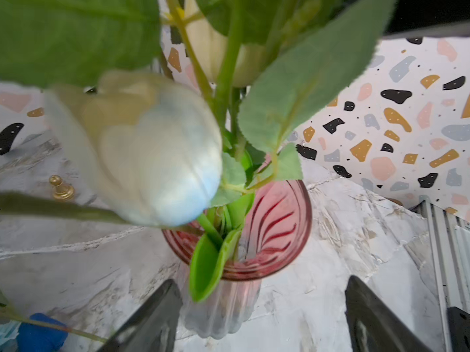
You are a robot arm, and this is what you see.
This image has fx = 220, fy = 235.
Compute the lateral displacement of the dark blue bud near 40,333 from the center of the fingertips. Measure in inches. left by 8.5 in
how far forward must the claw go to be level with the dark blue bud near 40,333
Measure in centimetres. roughly 5.8 cm
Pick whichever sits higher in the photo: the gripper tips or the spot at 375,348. the gripper tips
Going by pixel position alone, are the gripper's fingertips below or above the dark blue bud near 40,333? above
